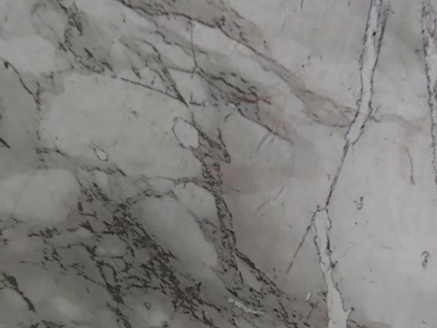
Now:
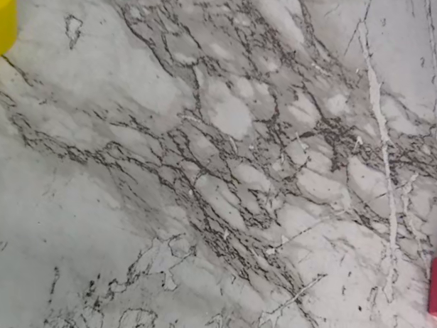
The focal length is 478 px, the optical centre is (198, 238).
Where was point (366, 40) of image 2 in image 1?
[327, 241]
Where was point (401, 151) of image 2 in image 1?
out of view
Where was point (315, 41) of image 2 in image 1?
[236, 259]
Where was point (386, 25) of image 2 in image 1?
[364, 207]
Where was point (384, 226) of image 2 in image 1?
out of view
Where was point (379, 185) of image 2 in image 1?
out of view
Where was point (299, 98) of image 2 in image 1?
out of view
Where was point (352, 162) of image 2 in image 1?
out of view
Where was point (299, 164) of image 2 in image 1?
out of view
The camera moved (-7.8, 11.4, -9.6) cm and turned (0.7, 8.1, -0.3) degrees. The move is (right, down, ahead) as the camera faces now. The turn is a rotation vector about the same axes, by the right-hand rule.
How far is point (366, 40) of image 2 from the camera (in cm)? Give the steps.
Match in image 1: (327, 241)
Lens distortion: small, but non-square pixels can throw off triangulation
Depth by eye: about 28.7 cm
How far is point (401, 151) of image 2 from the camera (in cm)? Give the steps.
Match in image 1: out of view, so can't triangulate
Depth by eye: about 27.9 cm
